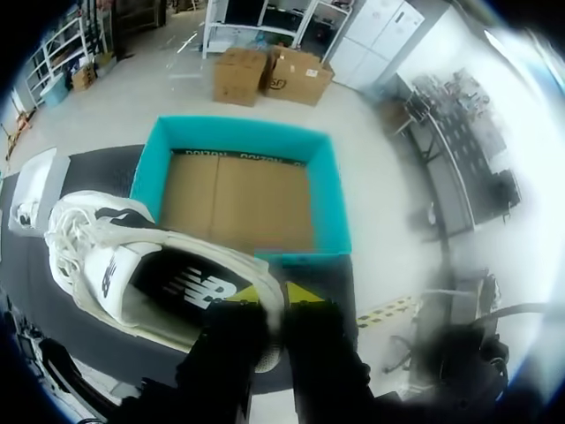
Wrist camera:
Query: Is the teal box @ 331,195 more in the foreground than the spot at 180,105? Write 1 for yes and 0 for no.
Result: 1
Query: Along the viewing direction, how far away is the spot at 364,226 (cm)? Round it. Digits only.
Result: 149
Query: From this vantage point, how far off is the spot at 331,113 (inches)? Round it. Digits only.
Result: 74
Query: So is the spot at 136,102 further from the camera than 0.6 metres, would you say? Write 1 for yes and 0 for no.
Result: 1
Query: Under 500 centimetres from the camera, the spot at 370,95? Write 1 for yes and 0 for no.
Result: 1
